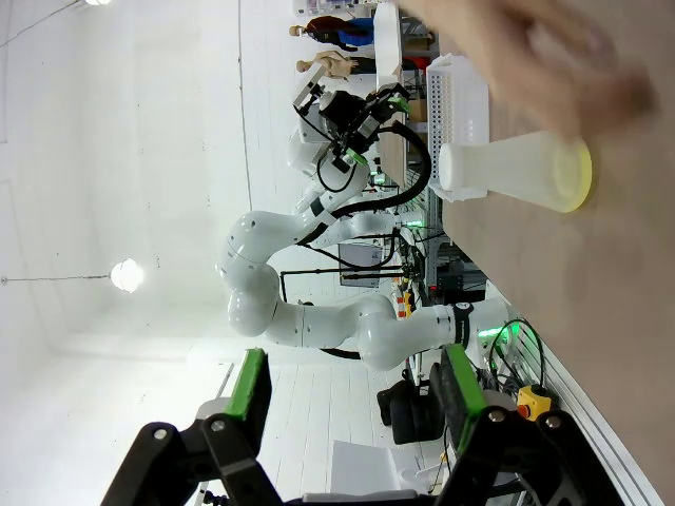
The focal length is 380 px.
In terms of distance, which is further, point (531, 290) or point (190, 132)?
point (190, 132)

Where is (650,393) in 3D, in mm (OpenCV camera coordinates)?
(292, 129, 256)

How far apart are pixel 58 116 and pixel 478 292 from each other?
5.074m

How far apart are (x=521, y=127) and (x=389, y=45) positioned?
1591 millimetres

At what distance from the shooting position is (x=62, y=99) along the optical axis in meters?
3.646

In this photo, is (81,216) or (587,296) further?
(81,216)

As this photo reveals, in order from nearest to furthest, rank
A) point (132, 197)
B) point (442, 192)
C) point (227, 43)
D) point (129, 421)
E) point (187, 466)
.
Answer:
point (187, 466) < point (442, 192) < point (129, 421) < point (227, 43) < point (132, 197)

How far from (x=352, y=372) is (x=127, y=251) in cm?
341.8

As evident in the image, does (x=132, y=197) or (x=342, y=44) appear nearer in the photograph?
(x=342, y=44)

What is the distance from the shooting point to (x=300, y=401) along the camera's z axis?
3270 millimetres

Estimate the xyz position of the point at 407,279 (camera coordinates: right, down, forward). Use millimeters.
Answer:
(425, 145, 2403)

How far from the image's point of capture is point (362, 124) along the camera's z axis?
0.537m

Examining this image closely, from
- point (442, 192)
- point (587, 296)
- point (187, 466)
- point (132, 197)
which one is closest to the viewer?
point (187, 466)

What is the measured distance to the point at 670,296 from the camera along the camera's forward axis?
0.243 m

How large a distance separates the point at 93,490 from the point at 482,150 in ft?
10.365

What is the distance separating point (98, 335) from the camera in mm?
3966

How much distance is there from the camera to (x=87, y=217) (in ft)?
14.231

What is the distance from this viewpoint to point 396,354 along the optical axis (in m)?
0.872

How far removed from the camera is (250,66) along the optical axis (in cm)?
418.8

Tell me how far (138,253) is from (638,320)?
5351 mm

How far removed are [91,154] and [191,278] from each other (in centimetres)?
222.8

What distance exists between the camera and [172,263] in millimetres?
4802

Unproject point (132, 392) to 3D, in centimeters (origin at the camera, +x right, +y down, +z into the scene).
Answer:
(-202.1, 131.3, 314.0)
